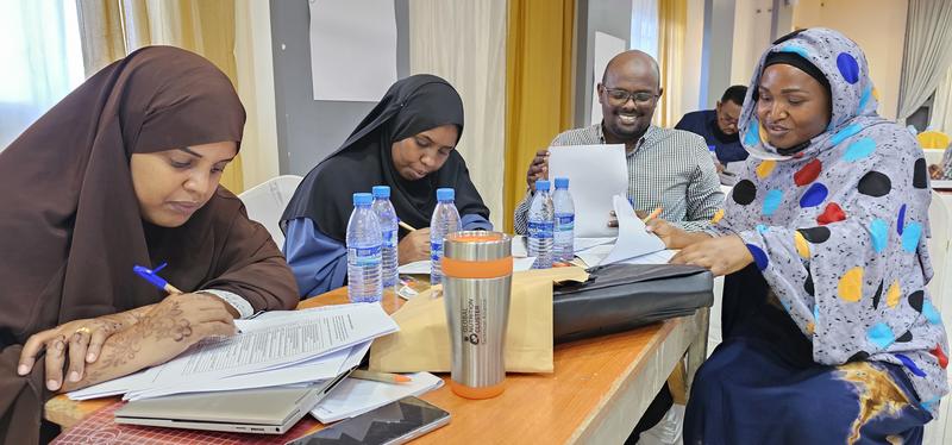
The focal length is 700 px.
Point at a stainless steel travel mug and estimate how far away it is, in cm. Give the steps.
Location: (477, 309)
Endpoints: (477, 231), (477, 398)
Size in the image = 398 - 231 = 167 px
Real size ≈ 17.2 cm
Distance from the camera = focal length × real size / size in the image = 700 × 17.2 / 167 = 72.1 cm
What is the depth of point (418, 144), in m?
1.523
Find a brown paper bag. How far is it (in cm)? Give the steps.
Location: (434, 331)
Endpoints: (370, 355), (587, 279)
Size in the image = √((587 - 370)² + (355 - 279)²) = 230 px
Real size ≈ 26.9 cm
Distance from the camera = focal length × real size / size in the image = 700 × 26.9 / 230 = 81.9 cm
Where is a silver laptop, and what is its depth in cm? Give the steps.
Location: (230, 408)
Endpoints: (116, 418), (349, 373)
Size in the image = √((349 - 116)² + (418 - 373)²) = 237 px
Real size ≈ 23.1 cm
Distance from the camera = focal length × real size / size in the image = 700 × 23.1 / 237 = 68.2 cm
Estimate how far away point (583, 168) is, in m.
1.492
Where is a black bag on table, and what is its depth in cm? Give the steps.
Location: (627, 299)
Endpoints: (552, 314), (712, 281)
Size in the image = √((712 - 552)² + (314 - 281)²) = 163 px
Real size ≈ 21.9 cm
Distance from the camera = focal length × real size / size in the image = 700 × 21.9 / 163 = 94.0 cm
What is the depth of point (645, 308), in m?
0.948
